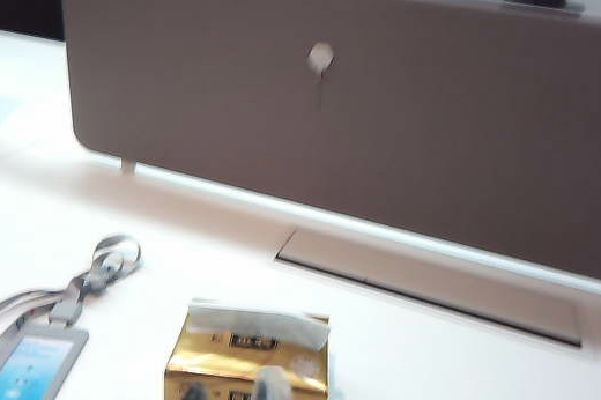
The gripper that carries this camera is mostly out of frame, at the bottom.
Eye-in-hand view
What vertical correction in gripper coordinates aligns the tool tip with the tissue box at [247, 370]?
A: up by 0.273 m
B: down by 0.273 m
B: down by 0.273 m
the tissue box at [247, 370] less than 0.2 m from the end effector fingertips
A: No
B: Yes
A: No
